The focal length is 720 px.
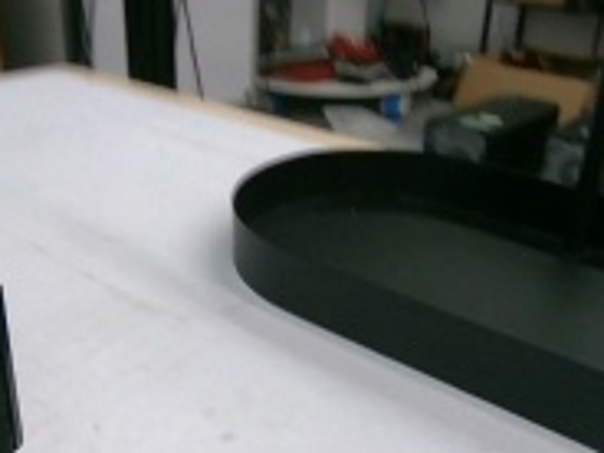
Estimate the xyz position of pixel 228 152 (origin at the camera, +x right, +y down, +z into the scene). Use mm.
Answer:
(-52, -51, 507)

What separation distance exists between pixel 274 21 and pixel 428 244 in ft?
9.603

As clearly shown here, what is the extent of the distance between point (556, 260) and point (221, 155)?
0.782 ft

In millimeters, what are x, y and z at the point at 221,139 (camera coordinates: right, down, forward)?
(-60, -63, 532)

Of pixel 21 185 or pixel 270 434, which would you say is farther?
pixel 21 185

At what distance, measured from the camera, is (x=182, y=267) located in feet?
1.131

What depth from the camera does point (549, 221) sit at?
0.380 m

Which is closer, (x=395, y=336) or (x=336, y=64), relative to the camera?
(x=395, y=336)

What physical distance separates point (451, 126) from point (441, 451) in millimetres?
1540

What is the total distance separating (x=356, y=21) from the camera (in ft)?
10.927

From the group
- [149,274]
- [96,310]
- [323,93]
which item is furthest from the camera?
[323,93]

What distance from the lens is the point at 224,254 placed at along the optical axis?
0.359 m

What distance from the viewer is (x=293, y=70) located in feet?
9.898

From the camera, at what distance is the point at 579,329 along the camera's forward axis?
306mm

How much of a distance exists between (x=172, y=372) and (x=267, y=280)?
0.065 metres

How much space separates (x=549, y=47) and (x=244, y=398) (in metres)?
3.283

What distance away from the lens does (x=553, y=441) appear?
0.786 ft

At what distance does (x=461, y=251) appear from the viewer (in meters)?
0.372

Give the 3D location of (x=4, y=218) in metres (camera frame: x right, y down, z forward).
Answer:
(-0.165, -0.004, 0.391)

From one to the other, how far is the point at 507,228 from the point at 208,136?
0.245 meters

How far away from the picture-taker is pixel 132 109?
23.48 inches

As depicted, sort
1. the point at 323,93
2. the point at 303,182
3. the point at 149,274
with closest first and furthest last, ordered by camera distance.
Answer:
the point at 149,274 < the point at 303,182 < the point at 323,93

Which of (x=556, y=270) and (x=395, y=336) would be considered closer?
(x=395, y=336)
